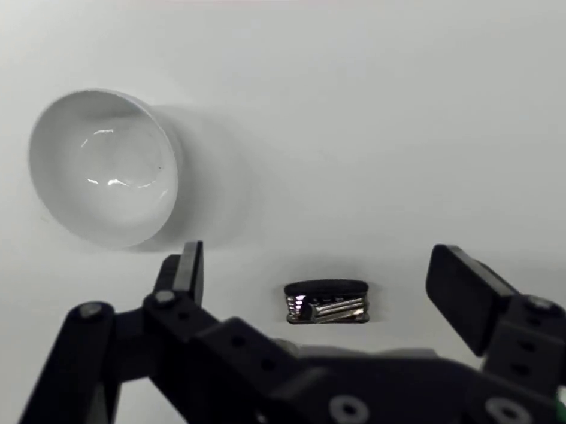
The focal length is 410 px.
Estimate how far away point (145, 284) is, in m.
0.512
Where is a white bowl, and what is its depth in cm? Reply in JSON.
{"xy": [102, 148], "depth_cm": 44.5}
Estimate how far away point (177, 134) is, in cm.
44.1
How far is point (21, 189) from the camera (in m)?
0.509
